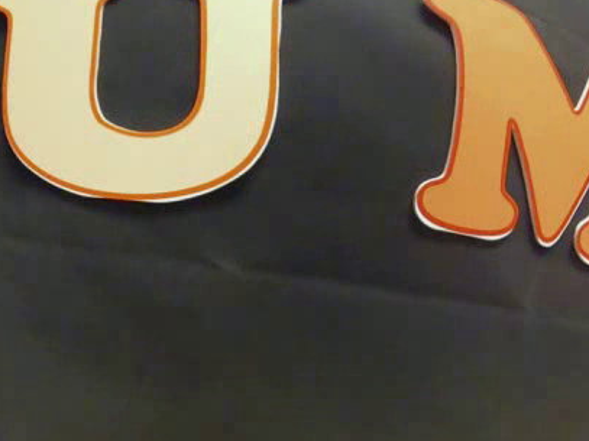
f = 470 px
(1) The black cloth wall at (143, 346) is how far from the camera in cm? Round it. Don't use digits.
Solution: forty-six centimetres
(2) Let me know the depth of the spot at (252, 22). Answer in cm. Round it. Don't use digits.
Solution: forty-five centimetres
(3) What's the 3D distance the black cloth wall at (143, 346) to the spot at (252, 22) in cm? Round it. Don't use digits.
Solution: forty-one centimetres
(4) Where along the depth axis is the spot at (170, 284), counting from the camera in cm? Round it. Don't use digits.
Solution: forty-six centimetres
(5) Kindly provide the distance between the spot at (369, 327) and the spot at (430, 223). Answer in cm. Round it. Don't use digits.
Solution: fourteen centimetres
(6) Estimate depth: the spot at (340, 168). Answer in cm. Round it. Don't use digits.
Solution: forty-six centimetres
(7) What's the 3D distance the spot at (340, 168) to the spot at (346, 220) in cm? Round it. Don't use digits.
Solution: six centimetres
